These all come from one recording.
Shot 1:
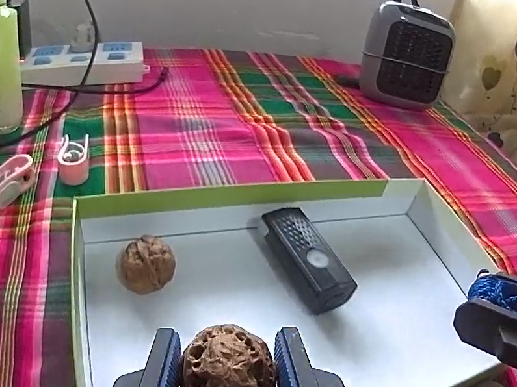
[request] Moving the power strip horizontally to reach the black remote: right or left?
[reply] right
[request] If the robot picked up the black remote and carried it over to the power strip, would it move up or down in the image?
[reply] up
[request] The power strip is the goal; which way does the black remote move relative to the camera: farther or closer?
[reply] farther
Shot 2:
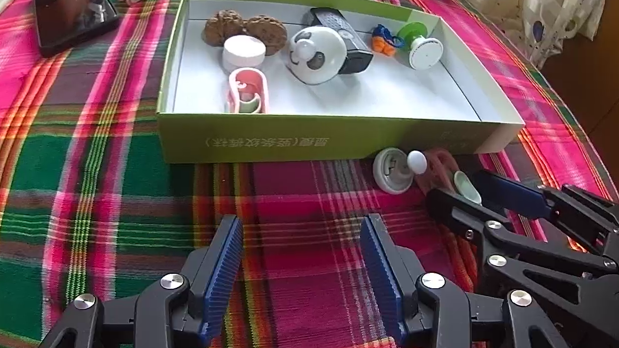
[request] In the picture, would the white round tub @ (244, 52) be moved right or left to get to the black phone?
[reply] left
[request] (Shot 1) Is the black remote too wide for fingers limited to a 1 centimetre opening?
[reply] Yes
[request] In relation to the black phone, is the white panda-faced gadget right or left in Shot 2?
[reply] right
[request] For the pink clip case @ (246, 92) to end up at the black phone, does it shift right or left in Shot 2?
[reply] left
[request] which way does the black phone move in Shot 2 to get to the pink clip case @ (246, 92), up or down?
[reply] down
